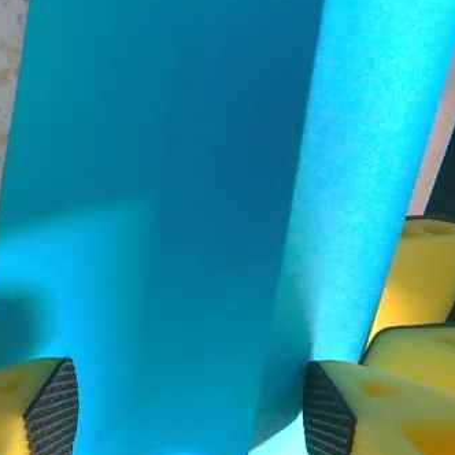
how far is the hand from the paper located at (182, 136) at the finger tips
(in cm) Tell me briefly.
Roughly 4.3 cm.
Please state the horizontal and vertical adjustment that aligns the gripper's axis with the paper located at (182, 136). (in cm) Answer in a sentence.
Go 0.1 cm to the left and 4.1 cm up.
